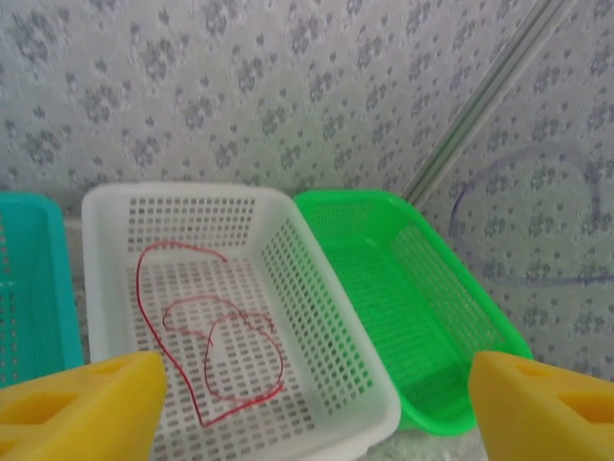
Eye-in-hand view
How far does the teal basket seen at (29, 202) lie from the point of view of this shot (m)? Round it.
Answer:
0.37 m.
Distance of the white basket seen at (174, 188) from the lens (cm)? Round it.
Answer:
47 cm.
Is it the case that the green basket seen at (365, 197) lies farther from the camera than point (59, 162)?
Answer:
Yes.
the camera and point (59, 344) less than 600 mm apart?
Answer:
Yes.
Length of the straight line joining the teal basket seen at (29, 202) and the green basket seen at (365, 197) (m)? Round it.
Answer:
0.46 m.
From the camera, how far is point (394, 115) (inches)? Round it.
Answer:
27 in.
